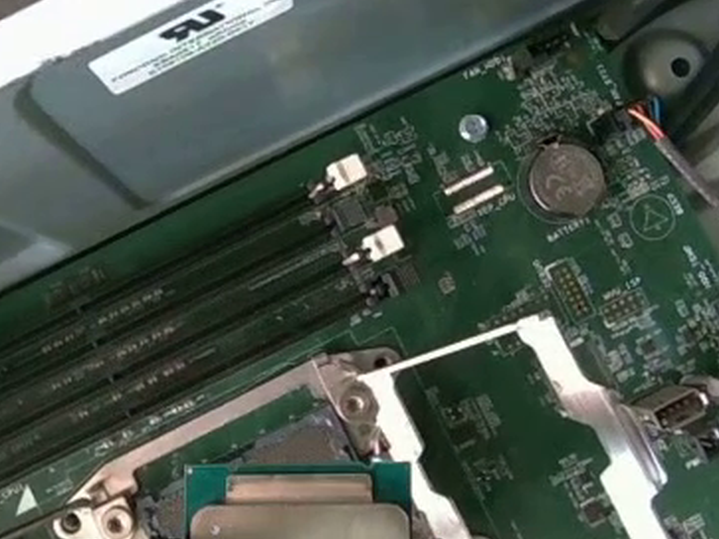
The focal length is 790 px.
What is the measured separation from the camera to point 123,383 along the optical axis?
0.205 meters

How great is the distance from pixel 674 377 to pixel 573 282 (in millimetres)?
37

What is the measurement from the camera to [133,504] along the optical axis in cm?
20.3

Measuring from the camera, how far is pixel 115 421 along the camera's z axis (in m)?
0.202

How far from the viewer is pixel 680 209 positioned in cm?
22.9

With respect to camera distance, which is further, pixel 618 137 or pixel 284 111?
pixel 618 137

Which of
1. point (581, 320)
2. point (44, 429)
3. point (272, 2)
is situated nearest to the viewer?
point (272, 2)

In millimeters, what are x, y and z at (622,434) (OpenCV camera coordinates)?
(51, 33, 163)

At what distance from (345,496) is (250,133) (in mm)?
85

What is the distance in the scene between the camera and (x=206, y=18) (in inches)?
4.11

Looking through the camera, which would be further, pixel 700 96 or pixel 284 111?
pixel 700 96

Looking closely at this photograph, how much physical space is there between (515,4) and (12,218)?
0.128m

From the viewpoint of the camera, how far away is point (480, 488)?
0.712 ft

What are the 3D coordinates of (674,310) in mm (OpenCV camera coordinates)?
(85, 11, 227)

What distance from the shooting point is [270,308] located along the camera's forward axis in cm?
20.9

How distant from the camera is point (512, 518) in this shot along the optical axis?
0.218m

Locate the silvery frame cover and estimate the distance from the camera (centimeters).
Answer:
(607, 415), 16.4 centimeters

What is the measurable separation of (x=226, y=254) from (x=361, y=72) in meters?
0.062
